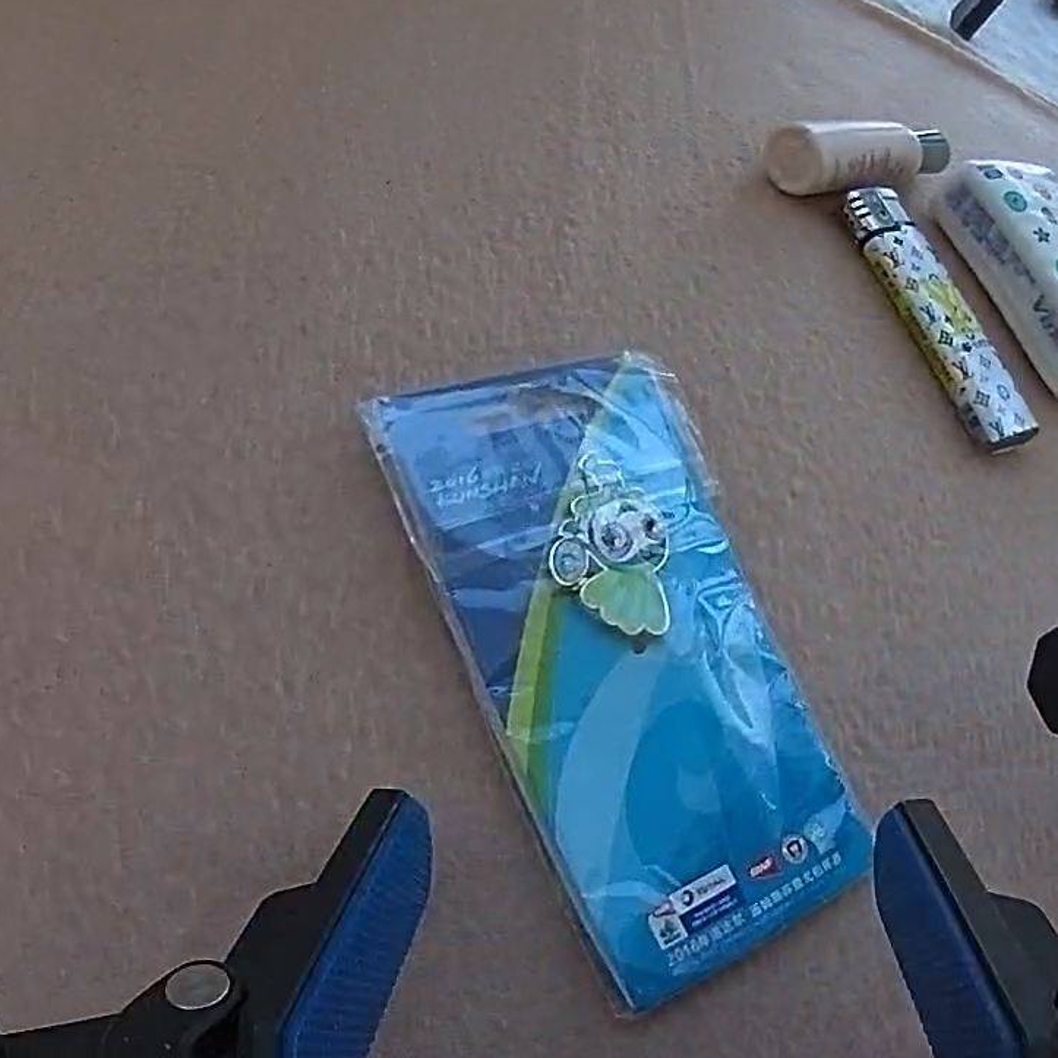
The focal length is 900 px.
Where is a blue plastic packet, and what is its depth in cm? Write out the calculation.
Pixel: (692, 809)
Endpoints: (503, 377), (754, 947)
Size in the image = sqrt((754 - 503)^2 + (947 - 377)^2) = 623 px
Physical size ≈ 10.9 cm
Distance from the camera = focal length * physical size / size in the image = 900 * 10.9 / 623 = 15.7 cm
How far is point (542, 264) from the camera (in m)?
0.183
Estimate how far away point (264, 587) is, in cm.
13.3
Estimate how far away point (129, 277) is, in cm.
14.1
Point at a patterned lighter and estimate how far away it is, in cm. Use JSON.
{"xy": [928, 300], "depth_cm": 22.1}
